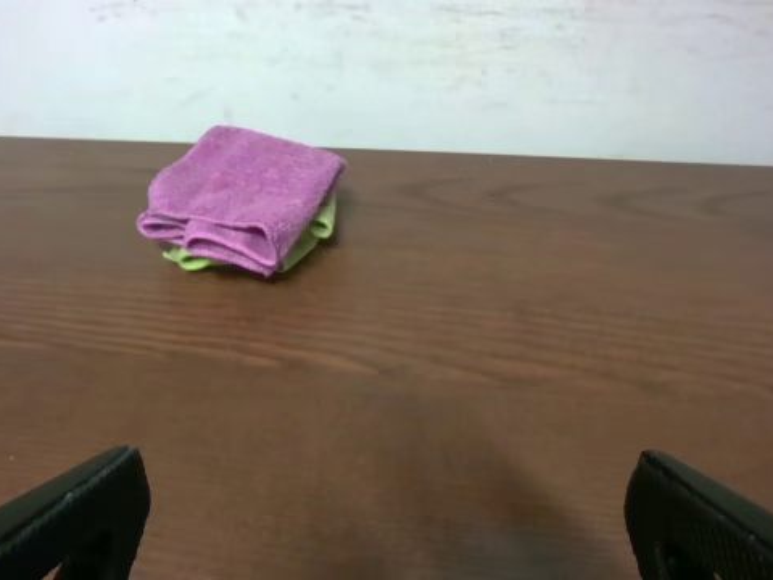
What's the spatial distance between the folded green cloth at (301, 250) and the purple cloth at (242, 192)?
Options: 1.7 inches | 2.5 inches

2.5 inches

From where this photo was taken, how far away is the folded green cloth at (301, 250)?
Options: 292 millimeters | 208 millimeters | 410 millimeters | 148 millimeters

410 millimeters

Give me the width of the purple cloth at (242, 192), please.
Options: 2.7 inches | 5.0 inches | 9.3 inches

5.0 inches

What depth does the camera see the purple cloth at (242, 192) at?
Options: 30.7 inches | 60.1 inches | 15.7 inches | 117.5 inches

15.7 inches

